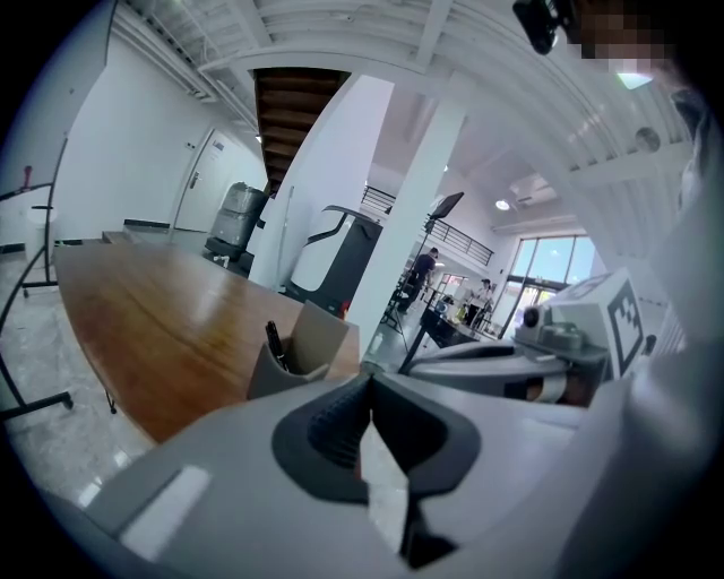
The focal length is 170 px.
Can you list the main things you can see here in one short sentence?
I can see a wooden table, a box holding dark pens, a gripper, a staircase, a white door, large windows and some people in the background.

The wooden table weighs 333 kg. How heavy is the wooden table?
The wooden table weighs 333 kg.

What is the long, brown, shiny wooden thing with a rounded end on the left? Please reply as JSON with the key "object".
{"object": "table"}

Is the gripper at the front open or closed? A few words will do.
Closed, tips together

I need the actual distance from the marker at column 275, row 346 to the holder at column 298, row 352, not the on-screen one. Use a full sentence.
A straight line from the marker at column 275, row 346 to the holder at column 298, row 352 would be 4cm long.

